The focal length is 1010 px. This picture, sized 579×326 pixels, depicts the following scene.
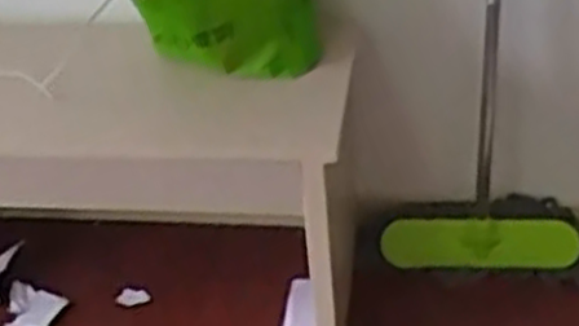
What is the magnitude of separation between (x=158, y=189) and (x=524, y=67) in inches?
26.83

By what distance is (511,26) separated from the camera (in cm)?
170.0

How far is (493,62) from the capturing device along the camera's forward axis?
5.706 ft

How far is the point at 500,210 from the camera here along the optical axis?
6.331 ft

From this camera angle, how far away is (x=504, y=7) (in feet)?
5.49

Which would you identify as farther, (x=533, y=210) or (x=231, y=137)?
(x=533, y=210)

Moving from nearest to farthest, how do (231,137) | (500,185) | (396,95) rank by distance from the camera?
(231,137) < (396,95) < (500,185)

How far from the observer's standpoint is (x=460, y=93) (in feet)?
5.75

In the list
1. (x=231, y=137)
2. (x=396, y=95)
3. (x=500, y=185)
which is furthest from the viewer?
(x=500, y=185)

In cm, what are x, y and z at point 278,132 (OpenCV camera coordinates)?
(-1.7, -4.7, 155.7)

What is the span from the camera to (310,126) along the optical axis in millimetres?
1583

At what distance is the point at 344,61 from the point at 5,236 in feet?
2.96

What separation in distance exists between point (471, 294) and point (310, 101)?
0.56 metres

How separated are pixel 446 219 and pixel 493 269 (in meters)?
0.14

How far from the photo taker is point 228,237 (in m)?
2.06

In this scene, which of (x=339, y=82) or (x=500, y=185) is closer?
(x=339, y=82)

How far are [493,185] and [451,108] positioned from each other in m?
0.22

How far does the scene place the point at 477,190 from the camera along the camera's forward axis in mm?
1895

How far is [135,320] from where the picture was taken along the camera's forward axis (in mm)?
1916

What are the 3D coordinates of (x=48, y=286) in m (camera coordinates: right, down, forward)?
(-0.486, 0.249, 2.023)

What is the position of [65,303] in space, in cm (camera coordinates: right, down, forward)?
(-43.0, 26.9, 192.6)

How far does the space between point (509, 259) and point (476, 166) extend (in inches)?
8.37
